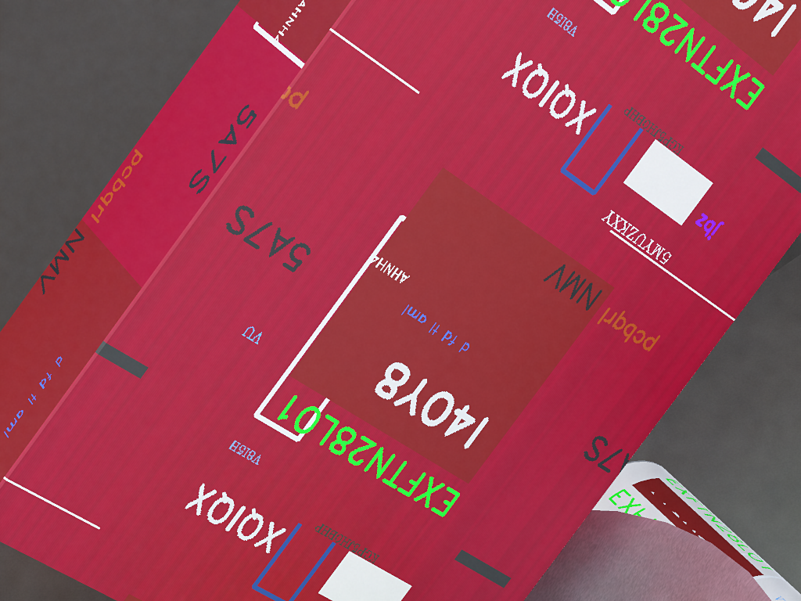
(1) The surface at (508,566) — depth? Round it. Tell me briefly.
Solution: Approximately 90 cm.
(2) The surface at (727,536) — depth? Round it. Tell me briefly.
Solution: Approximately 104 cm.
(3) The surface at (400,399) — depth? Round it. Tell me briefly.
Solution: Approximately 85 cm.
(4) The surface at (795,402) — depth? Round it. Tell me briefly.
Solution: Approximately 116 cm.
